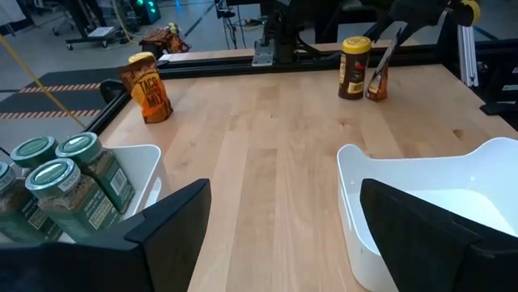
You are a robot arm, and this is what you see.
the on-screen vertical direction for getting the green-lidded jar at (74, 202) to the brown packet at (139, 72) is up
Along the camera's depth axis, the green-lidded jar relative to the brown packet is closer.
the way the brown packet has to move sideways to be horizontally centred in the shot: right.
